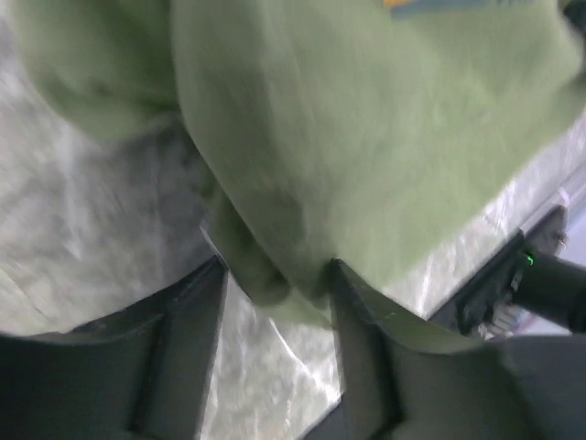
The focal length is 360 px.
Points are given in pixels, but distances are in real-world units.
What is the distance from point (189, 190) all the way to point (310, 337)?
0.126 metres

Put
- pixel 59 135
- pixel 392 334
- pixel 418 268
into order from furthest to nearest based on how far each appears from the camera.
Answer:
pixel 418 268 → pixel 59 135 → pixel 392 334

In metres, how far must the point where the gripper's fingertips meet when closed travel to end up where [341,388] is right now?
0.156

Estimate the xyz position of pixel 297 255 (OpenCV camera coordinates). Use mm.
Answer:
(2, 13, 137)

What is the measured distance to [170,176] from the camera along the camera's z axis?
143mm

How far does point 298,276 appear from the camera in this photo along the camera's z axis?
143 mm

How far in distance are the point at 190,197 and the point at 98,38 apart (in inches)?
2.56

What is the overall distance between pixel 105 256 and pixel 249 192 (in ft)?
0.213

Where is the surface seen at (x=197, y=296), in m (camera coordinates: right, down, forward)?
(-0.027, 0.022, 0.104)

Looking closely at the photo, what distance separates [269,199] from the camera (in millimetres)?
121

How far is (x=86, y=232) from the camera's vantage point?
0.131 m

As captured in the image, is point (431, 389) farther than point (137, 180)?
No

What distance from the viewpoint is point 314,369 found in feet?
0.773

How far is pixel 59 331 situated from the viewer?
0.444 ft

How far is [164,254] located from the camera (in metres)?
0.151

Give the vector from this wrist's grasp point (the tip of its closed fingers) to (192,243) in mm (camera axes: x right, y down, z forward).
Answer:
(-37, -8, 8)

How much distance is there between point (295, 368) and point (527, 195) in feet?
0.956

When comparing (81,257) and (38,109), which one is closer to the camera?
(38,109)

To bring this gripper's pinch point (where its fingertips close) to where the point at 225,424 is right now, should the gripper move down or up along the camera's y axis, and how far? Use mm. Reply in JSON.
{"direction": "down", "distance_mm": 98}

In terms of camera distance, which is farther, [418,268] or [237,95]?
[418,268]

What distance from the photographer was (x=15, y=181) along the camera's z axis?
11.4 centimetres

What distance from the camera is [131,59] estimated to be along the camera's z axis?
11.0 centimetres

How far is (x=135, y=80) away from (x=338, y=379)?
22.8 centimetres

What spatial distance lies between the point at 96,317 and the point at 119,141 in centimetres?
7.0

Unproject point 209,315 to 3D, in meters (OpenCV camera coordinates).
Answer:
(-0.027, 0.031, 0.119)

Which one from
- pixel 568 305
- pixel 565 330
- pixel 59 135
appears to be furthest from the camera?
pixel 565 330

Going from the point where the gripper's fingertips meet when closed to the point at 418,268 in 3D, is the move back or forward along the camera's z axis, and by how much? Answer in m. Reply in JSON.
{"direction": "forward", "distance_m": 0.123}
